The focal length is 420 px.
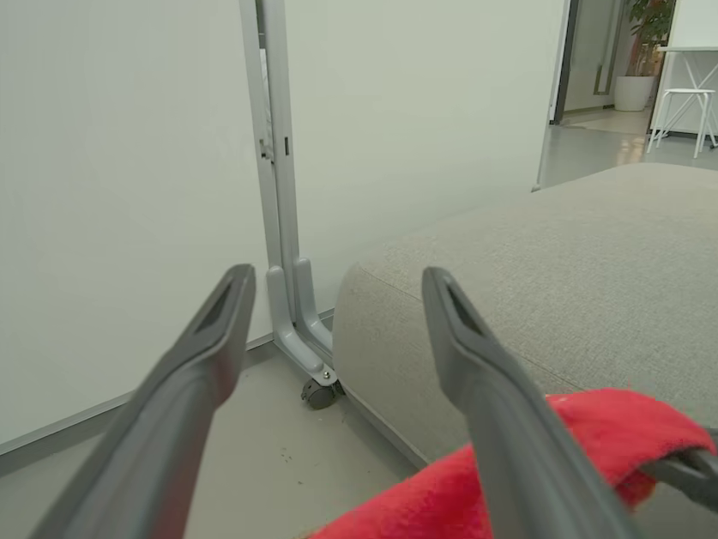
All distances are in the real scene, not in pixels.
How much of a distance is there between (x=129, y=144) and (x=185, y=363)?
678 mm

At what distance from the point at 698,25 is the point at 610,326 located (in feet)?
11.266

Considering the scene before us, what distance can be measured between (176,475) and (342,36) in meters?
0.885

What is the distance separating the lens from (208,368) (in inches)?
3.01

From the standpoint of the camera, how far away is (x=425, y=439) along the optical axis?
22.93 inches

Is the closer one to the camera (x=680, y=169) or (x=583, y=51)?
(x=680, y=169)

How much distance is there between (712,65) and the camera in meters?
2.791

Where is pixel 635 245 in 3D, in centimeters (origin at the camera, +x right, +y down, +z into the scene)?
(40.7, -3.7, 64.4)

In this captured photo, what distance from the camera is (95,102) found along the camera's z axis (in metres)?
0.579

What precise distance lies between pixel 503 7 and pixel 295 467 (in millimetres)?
1161

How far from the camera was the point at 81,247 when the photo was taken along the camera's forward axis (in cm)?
63.0

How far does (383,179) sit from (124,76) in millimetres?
581

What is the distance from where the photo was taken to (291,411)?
0.823m

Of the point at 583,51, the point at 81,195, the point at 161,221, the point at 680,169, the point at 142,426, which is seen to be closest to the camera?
the point at 142,426

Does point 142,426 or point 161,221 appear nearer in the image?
point 142,426

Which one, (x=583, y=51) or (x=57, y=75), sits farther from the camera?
(x=583, y=51)

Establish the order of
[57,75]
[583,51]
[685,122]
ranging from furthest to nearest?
[583,51] → [685,122] → [57,75]

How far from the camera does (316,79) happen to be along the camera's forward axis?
2.619 feet

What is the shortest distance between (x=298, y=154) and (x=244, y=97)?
0.505 feet

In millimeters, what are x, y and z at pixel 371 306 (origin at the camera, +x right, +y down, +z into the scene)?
(19, 55, 632)

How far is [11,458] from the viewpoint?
700 millimetres

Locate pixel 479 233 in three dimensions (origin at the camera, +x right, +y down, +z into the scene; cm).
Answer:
(19.5, -5.9, 69.5)

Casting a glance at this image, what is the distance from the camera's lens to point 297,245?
2.961ft
